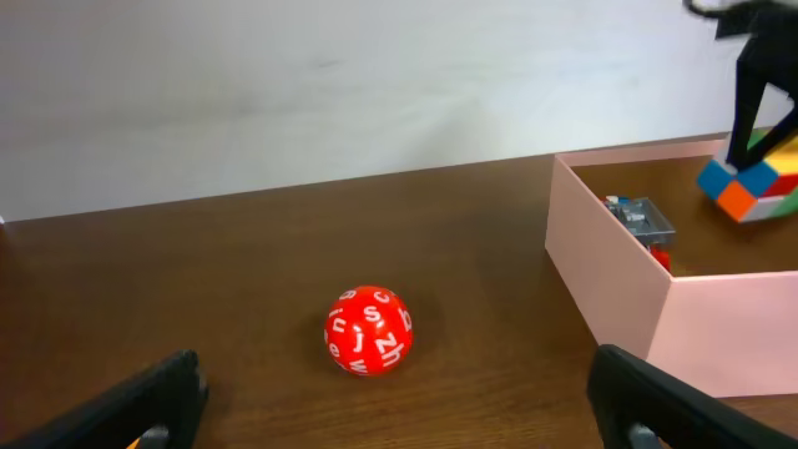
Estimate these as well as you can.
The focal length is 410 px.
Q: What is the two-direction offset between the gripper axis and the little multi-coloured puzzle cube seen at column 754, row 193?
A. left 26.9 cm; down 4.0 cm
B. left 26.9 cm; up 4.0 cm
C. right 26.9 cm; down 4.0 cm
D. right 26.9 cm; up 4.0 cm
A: C. right 26.9 cm; down 4.0 cm
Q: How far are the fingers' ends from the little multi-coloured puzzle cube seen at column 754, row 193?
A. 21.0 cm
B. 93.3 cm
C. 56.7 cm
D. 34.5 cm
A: D. 34.5 cm
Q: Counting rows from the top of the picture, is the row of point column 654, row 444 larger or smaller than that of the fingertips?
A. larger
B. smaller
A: A. larger
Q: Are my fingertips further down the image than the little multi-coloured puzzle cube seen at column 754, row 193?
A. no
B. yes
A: B. yes
